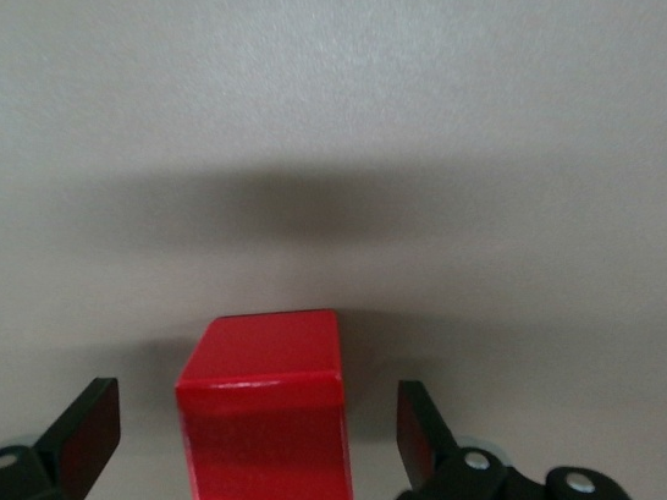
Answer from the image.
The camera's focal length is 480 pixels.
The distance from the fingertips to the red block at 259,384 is 31 mm.
